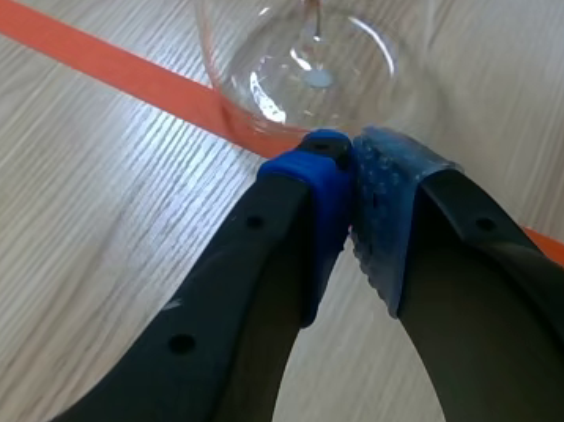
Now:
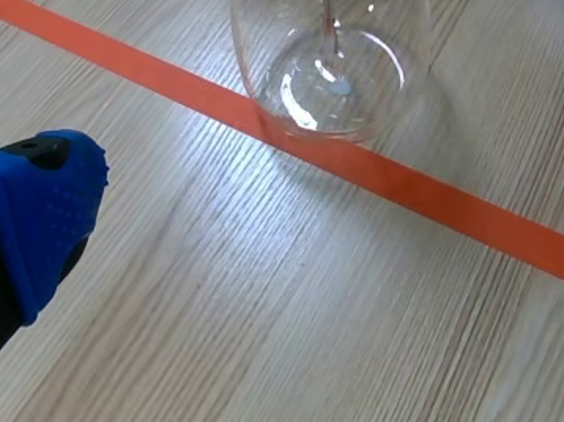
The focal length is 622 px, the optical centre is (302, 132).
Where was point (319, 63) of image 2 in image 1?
[293, 51]
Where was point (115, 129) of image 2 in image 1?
[46, 123]
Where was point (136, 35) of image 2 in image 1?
[75, 12]
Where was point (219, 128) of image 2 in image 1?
[174, 123]
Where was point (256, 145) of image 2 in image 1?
[218, 144]
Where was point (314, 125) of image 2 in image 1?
[288, 120]
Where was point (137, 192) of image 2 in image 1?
[72, 199]
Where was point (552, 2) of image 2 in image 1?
out of view
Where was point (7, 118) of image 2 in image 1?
out of view
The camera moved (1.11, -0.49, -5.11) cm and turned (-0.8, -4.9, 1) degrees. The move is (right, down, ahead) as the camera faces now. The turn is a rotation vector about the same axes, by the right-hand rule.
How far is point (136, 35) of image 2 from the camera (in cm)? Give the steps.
Match in image 1: (75, 12)
Lens distortion: small
With the camera's turn undone = (75, 12) rotated by (0.8, 4.9, -1) degrees = (131, 10)
Shift in y = 10 - 35 = -25 px
Pixels from centre = 10 - 132 = -122 px
Depth = (focal length * move down - pixels from centre * move ahead) / shift = (622 * (-0.49) - (-122) * (-5.11)) / (-25) = (-304.78 - 623.42) / (-25) = -928.2 / (-25) = 37.1 cm
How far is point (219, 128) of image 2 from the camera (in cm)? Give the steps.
Match in image 1: (174, 123)
Lens distortion: small
With the camera's turn undone = (174, 123) rotated by (0.8, 4.9, -1) degrees = (228, 116)
Shift in y = 116 - 128 = -12 px
Pixels from centre = 116 - 132 = -16 px
Depth = (focal length * move down - pixels from centre * move ahead) / shift = (622 * (-0.49) - (-16) * (-5.11)) / (-12) = (-304.78 - 81.76) / (-12) = -386.54 / (-12) = 32.2 cm
